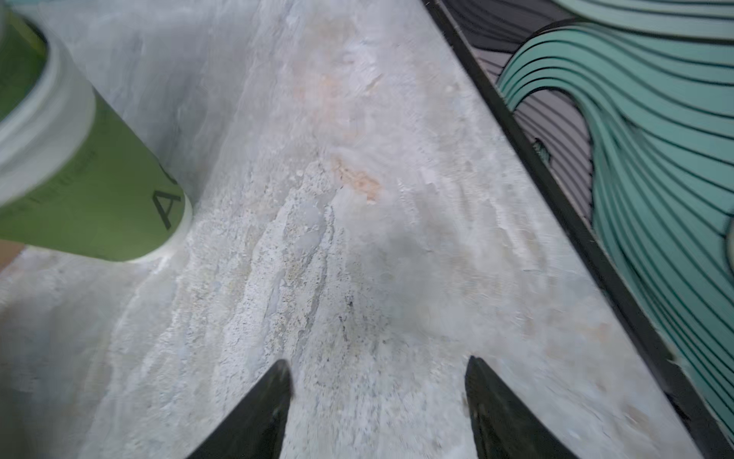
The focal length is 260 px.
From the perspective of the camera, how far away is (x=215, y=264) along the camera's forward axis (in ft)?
0.611

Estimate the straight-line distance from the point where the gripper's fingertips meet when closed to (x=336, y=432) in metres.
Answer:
0.092

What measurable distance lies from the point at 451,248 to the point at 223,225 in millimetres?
177

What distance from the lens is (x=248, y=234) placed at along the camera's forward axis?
0.196 metres

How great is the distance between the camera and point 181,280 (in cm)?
18.1

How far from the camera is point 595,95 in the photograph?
0.774 feet

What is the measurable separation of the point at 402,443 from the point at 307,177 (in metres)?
0.188

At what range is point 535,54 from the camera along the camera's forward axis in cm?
27.9

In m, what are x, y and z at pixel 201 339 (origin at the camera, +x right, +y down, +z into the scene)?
(-0.115, 0.069, 0.168)

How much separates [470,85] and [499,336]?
0.755ft

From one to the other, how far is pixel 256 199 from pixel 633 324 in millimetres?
313

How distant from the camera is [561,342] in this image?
0.599 feet

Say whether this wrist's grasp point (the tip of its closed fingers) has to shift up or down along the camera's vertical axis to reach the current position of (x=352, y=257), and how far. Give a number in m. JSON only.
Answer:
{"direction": "up", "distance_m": 0.028}

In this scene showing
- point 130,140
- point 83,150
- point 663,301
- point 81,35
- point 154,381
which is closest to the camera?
point 83,150

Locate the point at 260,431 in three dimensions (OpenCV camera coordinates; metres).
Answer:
(-0.033, 0.053, 0.072)

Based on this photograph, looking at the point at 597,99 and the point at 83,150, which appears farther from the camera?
the point at 597,99

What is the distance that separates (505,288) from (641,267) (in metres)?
0.154

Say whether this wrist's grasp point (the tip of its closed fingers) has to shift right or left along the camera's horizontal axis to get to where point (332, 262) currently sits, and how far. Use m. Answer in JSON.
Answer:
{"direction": "left", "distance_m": 0.032}

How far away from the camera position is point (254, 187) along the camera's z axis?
21.1 cm

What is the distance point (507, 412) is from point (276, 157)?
0.222 metres

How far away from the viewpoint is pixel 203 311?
0.572 ft

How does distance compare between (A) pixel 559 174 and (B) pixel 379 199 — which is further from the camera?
(A) pixel 559 174

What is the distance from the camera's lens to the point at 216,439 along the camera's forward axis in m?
0.060

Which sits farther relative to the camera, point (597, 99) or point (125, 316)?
point (597, 99)

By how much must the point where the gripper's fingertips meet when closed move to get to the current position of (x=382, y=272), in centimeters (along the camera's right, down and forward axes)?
(0.5, -1.8, 9.8)

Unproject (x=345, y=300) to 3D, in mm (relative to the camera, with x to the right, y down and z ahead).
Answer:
(-22, 50, 184)

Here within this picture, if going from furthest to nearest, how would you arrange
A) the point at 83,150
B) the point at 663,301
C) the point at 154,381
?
the point at 663,301 > the point at 154,381 > the point at 83,150
